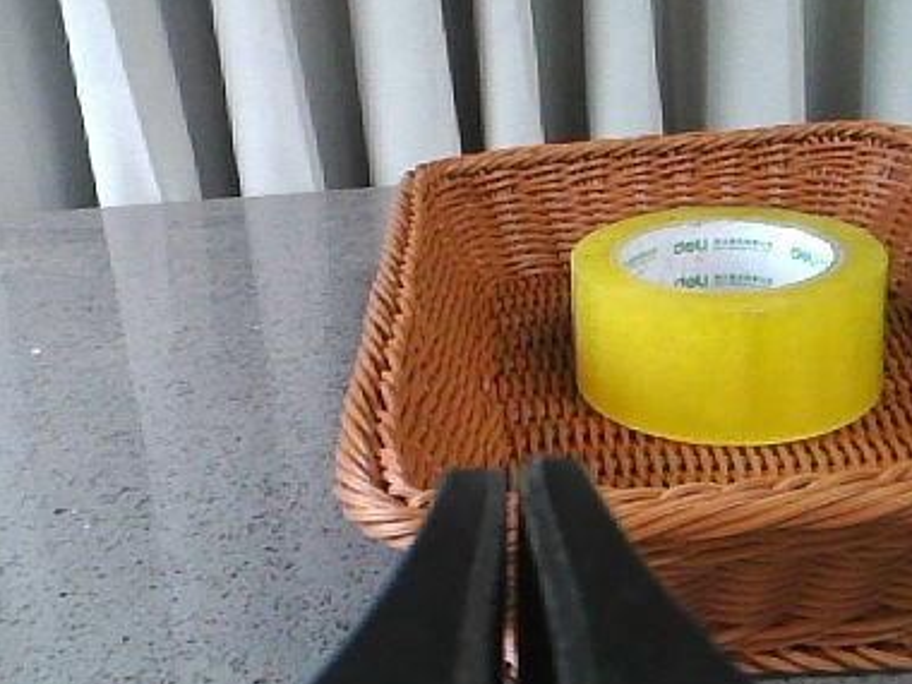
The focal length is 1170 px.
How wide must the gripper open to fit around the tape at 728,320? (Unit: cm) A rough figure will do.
11 centimeters

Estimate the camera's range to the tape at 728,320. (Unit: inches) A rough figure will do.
15 inches

